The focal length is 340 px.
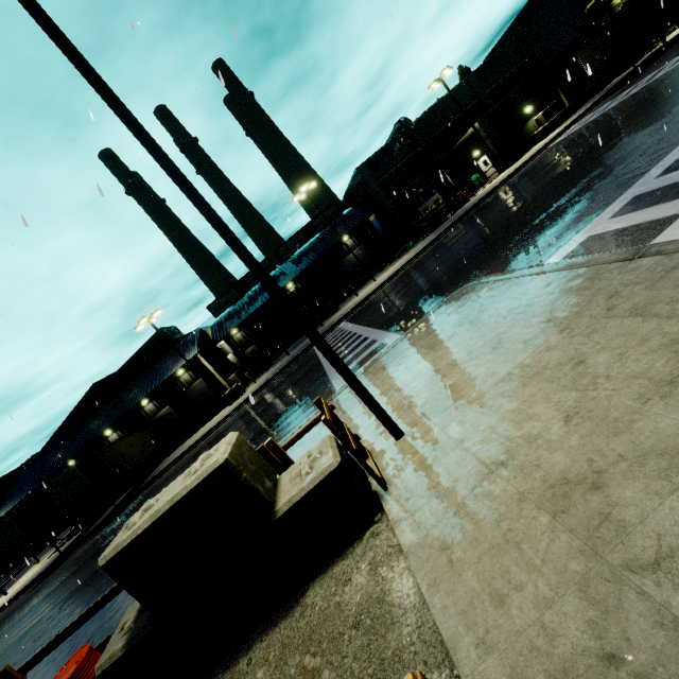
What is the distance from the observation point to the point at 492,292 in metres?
7.84

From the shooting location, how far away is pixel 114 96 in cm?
444

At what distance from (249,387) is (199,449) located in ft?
27.9

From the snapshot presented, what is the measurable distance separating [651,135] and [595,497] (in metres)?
12.9

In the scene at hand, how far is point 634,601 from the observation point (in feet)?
6.61

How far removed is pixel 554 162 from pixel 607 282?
57.4ft

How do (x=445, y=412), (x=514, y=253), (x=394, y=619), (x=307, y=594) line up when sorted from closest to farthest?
(x=394, y=619)
(x=307, y=594)
(x=445, y=412)
(x=514, y=253)

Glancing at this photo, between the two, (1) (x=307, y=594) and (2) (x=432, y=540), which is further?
(1) (x=307, y=594)

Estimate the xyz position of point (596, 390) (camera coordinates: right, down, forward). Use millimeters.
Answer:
(2633, 527, 3475)

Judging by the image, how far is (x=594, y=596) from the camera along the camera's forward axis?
2158 millimetres

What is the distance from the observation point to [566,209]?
397 inches

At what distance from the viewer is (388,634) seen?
304cm

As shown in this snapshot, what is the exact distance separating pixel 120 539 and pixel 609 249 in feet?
29.4

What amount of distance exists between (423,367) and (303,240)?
42.9m

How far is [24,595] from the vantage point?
880 inches

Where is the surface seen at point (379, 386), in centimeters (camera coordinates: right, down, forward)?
(93, 110, 791)

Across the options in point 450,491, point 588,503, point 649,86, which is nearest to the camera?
point 588,503

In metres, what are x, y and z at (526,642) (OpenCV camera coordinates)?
(1.22, 1.97, 2.21)

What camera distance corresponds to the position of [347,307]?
28656mm

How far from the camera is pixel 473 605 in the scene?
8.57 feet

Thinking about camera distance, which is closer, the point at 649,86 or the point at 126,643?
the point at 126,643

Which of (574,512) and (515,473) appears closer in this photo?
(574,512)

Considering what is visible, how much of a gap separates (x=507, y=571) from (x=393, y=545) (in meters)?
1.51
